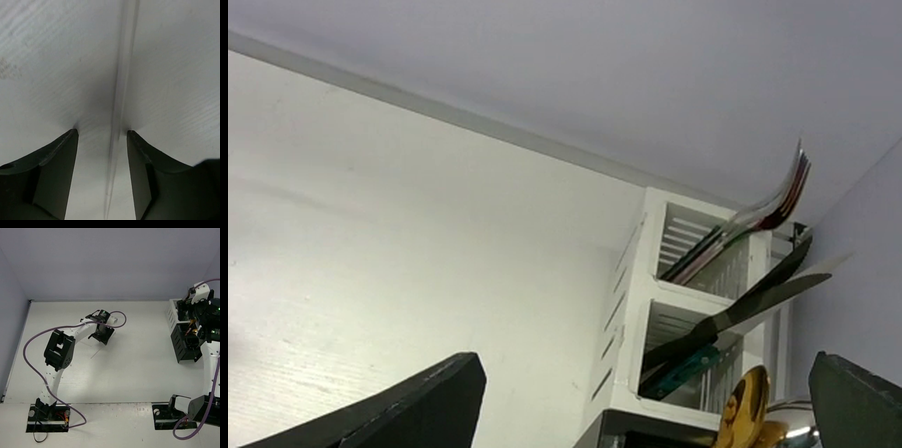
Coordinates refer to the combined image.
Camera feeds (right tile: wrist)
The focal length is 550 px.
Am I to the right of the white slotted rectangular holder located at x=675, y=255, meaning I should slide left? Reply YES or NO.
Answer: NO
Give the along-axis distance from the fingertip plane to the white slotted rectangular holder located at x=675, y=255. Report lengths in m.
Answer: 0.266
